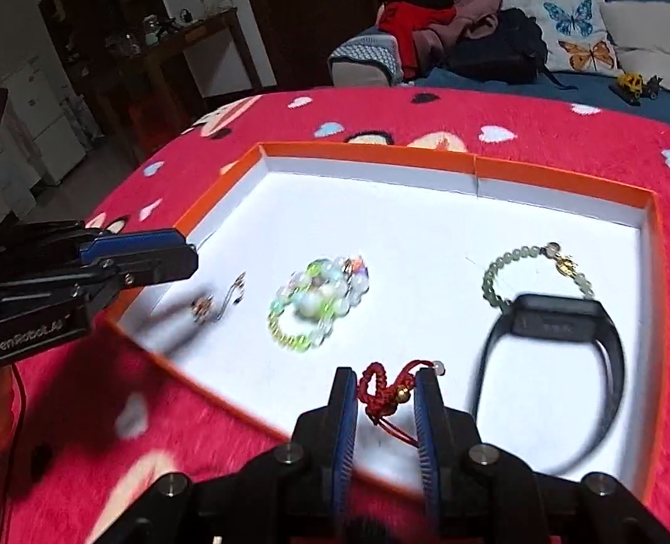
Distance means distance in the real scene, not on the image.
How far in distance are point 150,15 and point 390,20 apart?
2121 mm

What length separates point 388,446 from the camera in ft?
0.496

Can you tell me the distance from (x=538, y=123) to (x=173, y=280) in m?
0.311

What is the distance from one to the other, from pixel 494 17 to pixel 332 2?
3.936 feet

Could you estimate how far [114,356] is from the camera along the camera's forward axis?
0.790 feet

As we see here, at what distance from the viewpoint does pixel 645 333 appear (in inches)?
5.38

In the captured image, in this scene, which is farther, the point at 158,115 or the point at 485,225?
the point at 158,115

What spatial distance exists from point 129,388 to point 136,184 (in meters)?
0.320

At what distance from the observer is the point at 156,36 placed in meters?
2.003

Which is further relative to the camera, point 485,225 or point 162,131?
point 162,131

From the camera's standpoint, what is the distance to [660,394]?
0.100 meters

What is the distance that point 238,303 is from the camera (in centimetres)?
23.5

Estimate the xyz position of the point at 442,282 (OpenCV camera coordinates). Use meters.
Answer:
(0.057, 0.006, 0.200)

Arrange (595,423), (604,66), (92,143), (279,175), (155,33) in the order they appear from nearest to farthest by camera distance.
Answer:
(595,423) < (279,175) < (604,66) < (155,33) < (92,143)

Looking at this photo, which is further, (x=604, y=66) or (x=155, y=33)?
(x=155, y=33)

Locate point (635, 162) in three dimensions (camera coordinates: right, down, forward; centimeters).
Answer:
(22.8, -8.9, 22.3)

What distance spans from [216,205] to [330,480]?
256 mm

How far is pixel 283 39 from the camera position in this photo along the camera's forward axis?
86.18 inches

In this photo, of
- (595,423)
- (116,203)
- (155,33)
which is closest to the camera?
(595,423)

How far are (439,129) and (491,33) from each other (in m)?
1.172

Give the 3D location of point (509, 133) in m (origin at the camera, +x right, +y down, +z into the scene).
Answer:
(0.144, -0.119, 0.287)

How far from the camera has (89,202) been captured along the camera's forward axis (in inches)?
101.49

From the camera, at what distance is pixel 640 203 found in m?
0.171
